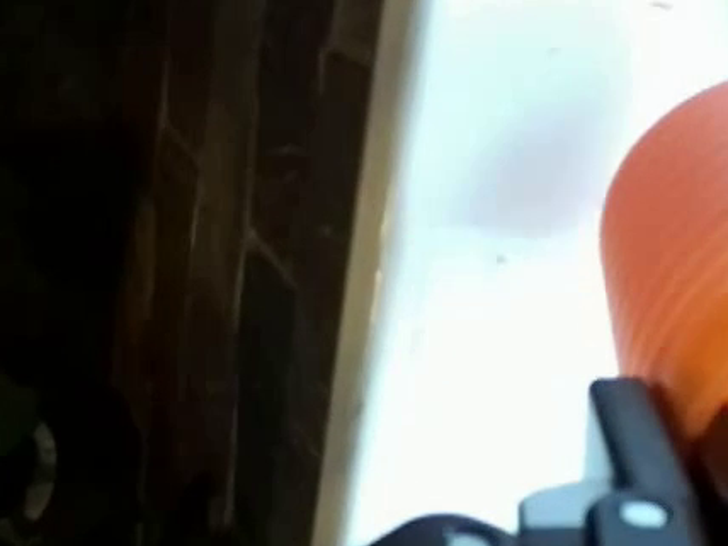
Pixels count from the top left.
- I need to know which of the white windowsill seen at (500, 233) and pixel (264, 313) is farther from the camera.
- I think pixel (264, 313).
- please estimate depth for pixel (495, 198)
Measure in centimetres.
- Roughly 23.5 centimetres.
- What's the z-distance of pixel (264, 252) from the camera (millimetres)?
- Its depth is about 353 millimetres.
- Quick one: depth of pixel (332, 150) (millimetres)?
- It's about 299 millimetres away.
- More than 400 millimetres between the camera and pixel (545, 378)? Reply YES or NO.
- NO.
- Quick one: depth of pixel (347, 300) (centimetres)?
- About 24.4 centimetres.
